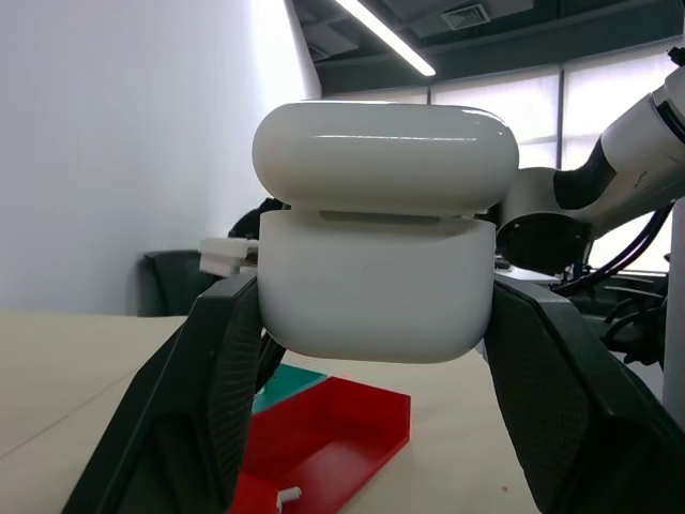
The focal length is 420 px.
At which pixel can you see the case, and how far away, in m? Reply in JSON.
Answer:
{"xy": [377, 252], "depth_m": 0.086}

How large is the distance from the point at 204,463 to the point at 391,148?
6.0 centimetres

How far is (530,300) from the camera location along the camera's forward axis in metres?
0.079

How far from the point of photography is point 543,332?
2.78 inches

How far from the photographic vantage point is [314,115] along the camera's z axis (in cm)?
7.7

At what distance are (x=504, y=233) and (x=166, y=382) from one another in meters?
0.314

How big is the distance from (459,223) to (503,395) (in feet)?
0.118

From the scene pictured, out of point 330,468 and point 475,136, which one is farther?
point 330,468

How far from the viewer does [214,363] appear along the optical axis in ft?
0.211

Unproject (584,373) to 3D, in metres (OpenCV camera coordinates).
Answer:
(0.035, 0.017, 0.060)

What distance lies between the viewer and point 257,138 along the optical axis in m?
0.079

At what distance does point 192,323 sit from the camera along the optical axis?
71mm

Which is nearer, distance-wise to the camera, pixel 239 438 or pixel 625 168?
pixel 239 438

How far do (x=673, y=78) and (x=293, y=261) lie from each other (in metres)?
0.308

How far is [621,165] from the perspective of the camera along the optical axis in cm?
28.7

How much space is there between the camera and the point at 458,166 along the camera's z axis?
7.5 centimetres

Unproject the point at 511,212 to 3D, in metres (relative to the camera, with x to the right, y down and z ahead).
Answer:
(0.132, -0.035, 0.326)
